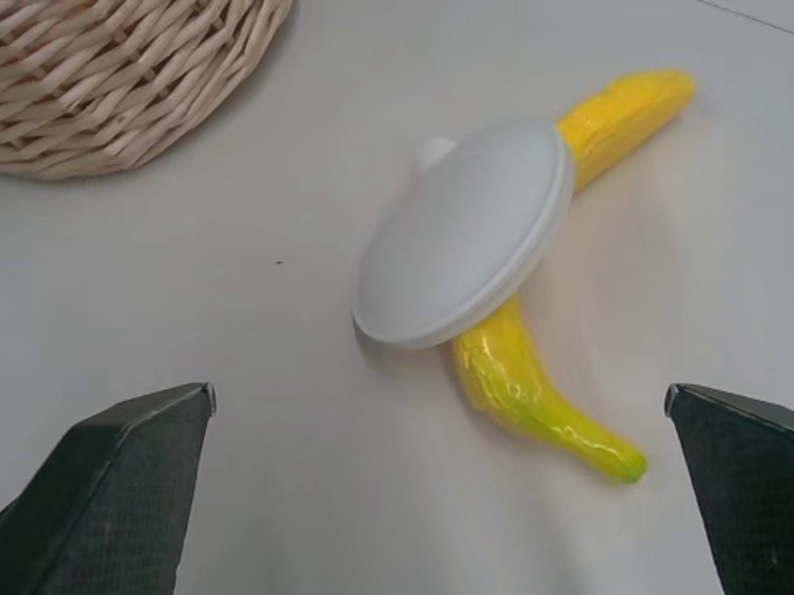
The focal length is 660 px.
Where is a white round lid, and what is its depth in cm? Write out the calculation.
Pixel: (451, 251)
Endpoints: (367, 334), (562, 139)
Size in the image = √((562 - 367)² + (334 - 139)²) = 276 px
Actual size ≈ 8.0 cm
Depth = focal length · actual size / size in the image = 660 · 8.0 / 276 = 19.1 cm
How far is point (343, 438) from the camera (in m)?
0.216
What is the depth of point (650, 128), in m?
0.223
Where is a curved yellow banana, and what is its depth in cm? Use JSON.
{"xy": [508, 386], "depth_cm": 18.3}
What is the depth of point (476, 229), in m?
0.182
